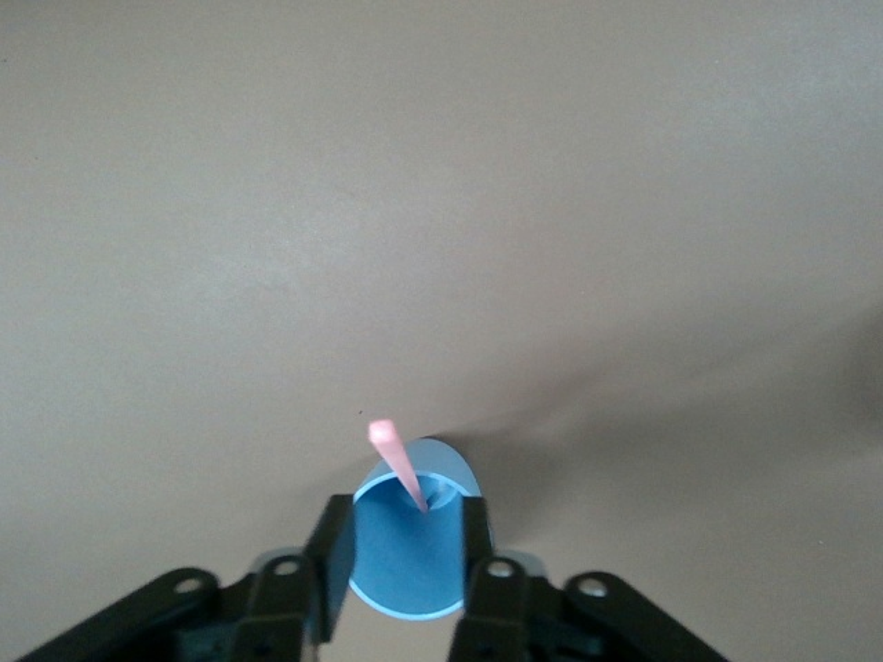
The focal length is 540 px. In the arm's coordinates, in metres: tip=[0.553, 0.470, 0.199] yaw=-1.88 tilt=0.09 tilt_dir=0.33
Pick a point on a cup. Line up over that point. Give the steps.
Cup: at (406, 557)
Where the gripper would land: (442, 408)
Error right in the image ≈ -0.020 m
Error up in the image ≈ -0.078 m
Image right, in the arm's axes = (cos(yaw), sin(yaw)) = (cos(-1.88), sin(-1.88)) = (-0.304, -0.953)
Image up, in the arm's axes = (-sin(yaw), cos(yaw)) = (0.953, -0.304)
Move = error right * image right + error up * image up = -0.020 * (-0.304, -0.953) + (-0.078) * (0.953, -0.304) = (-0.068, 0.043) m
New position = tip + move = (0.553, 0.470) + (-0.068, 0.043) = (0.485, 0.513) m
Distance to move = sqrt((-0.068)^2 + 0.043^2) = 0.080 m
Lined up before moving (within 0.02 m)? 0.080 >= 0.02, so no
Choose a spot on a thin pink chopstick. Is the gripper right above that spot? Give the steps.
Thin pink chopstick: at (398, 466)
Where the gripper would land: (442, 408)
Error right in the image ≈ -0.013 m
Error up in the image ≈ 0.000 m
Image right, in the arm's axes = (cos(yaw), sin(yaw)) = (cos(-1.88), sin(-1.88)) = (-0.304, -0.953)
Image up, in the arm's axes = (-sin(yaw), cos(yaw)) = (0.953, -0.304)
Move = error right * image right + error up * image up = -0.013 * (-0.304, -0.953) + 0.000 * (0.953, -0.304) = (0.004, 0.012) m
New position = tip + move = (0.553, 0.470) + (0.004, 0.012) = (0.557, 0.482) m
Distance to move = sqrt(0.004^2 + 0.012^2) = 0.013 m
Lined up (within 0.02 m)? 0.013 < 0.02, so yes
